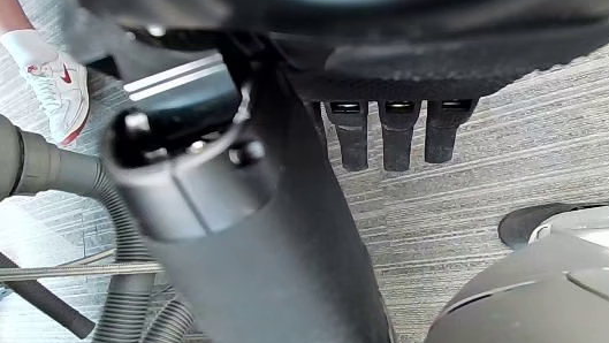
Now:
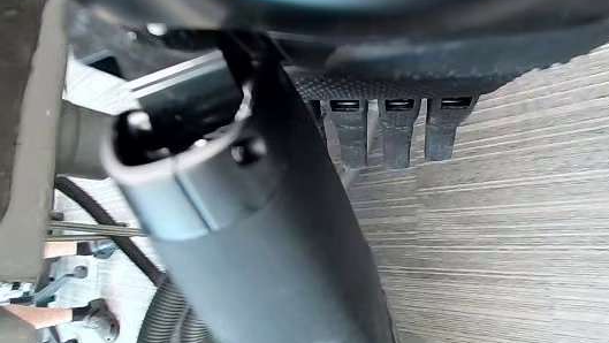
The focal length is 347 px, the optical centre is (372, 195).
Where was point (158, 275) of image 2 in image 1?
[82, 321]
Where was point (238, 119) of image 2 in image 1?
on the gripper
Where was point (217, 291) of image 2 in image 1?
on the gripper
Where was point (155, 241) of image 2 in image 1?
on the gripper
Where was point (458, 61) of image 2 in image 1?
on the gripper
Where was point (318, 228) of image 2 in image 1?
on the gripper
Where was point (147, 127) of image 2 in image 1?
on the gripper
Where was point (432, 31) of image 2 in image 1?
on the gripper
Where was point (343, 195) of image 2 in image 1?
on the gripper
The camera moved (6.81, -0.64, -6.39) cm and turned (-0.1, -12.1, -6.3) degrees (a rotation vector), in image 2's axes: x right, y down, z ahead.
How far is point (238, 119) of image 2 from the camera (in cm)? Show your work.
Match in image 1: it moves with the camera, so can't triangulate
Estimated depth ≈ 5.0 cm
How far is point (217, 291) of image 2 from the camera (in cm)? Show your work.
Match in image 1: it moves with the camera, so can't triangulate
Estimated depth ≈ 5.6 cm
